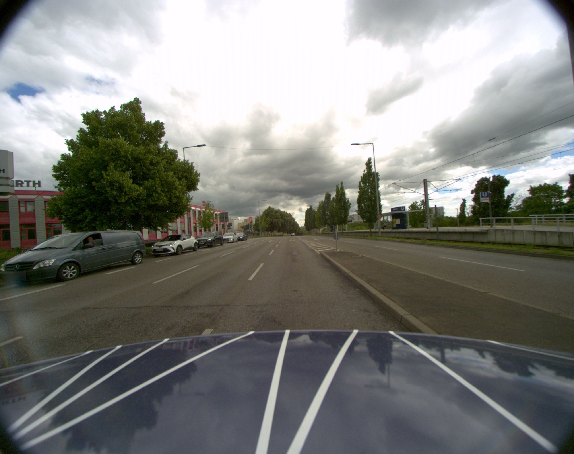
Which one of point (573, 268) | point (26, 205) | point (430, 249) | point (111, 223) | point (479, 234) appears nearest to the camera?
point (573, 268)

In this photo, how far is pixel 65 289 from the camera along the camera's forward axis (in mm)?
6367

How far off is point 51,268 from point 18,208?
99.4ft

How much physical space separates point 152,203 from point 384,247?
17071 mm

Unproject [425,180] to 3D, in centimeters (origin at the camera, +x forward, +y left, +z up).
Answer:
(2595, -1773, 623)

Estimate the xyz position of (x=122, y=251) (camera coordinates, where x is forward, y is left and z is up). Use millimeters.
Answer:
(9649, 7935, -1081)

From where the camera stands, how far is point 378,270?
22.5ft

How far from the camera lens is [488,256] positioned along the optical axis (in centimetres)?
950

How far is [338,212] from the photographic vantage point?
36627 millimetres

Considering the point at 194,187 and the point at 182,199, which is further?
the point at 194,187

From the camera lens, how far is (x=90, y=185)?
551 inches

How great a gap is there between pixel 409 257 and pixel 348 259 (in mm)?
3280

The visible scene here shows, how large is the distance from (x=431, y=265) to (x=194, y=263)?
438 inches

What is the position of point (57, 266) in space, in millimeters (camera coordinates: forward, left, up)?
(7011, 8023, -1293)

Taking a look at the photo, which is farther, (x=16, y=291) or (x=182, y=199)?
(x=182, y=199)

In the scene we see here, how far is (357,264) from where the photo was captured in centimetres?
807

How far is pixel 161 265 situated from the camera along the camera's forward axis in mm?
10563

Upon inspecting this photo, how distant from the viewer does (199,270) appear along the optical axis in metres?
8.69

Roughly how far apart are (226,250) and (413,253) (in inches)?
546

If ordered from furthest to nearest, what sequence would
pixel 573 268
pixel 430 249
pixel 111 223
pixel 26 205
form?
pixel 26 205
pixel 111 223
pixel 430 249
pixel 573 268

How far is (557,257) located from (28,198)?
45.7 m

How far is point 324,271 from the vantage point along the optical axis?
7657 mm

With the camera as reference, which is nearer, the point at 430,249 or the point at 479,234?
the point at 430,249
